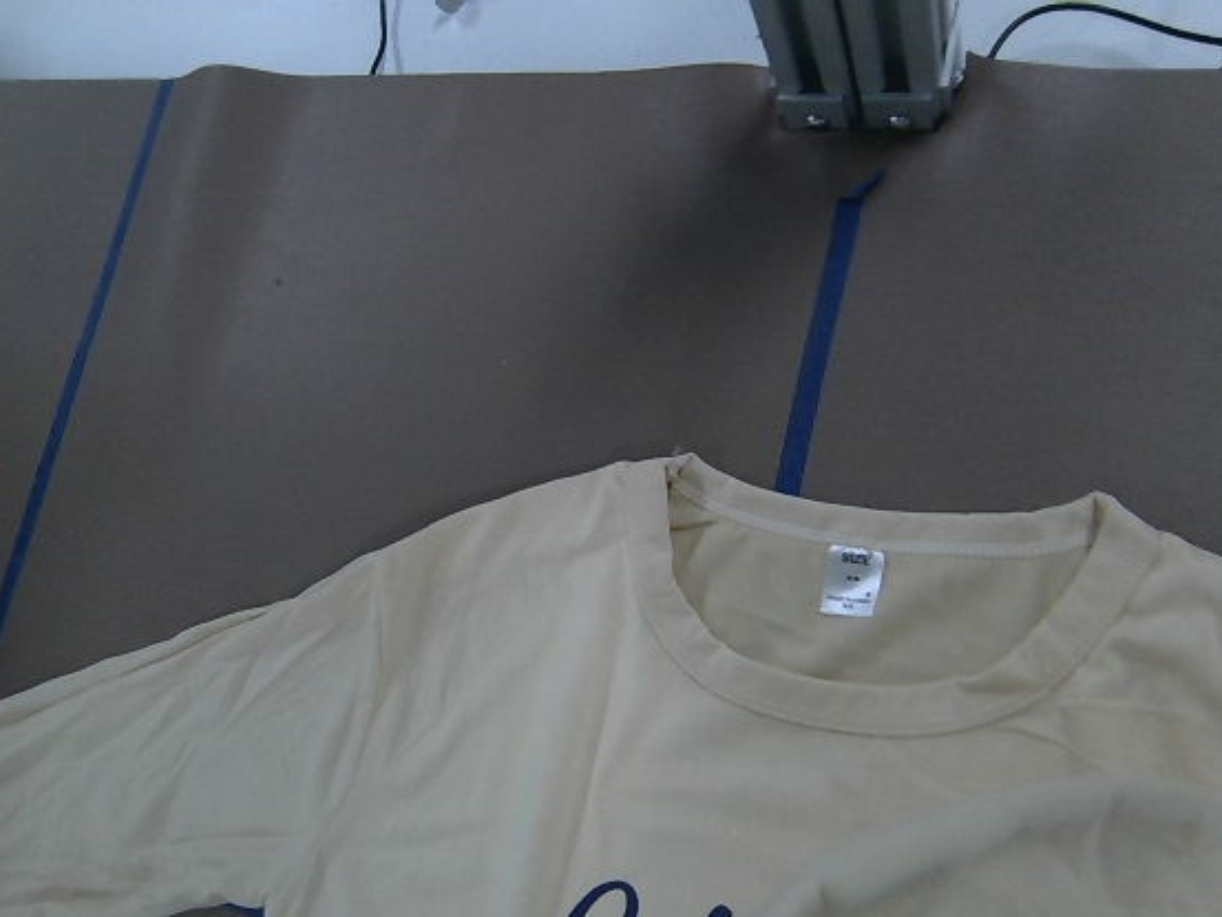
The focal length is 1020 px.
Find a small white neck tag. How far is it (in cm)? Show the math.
Position in the image: (854, 568)
Endpoints: (848, 615), (858, 547)
Size in the image = √((858 − 848)² + (615 − 547)²) = 69 px
Actual size ≈ 2.6 cm
Distance from the camera = focal length × actual size ÷ size in the image = 1020 × 2.6 ÷ 69 = 38.4 cm
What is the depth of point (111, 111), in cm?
59.2
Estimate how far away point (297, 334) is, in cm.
50.6
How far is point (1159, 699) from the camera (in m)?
0.34
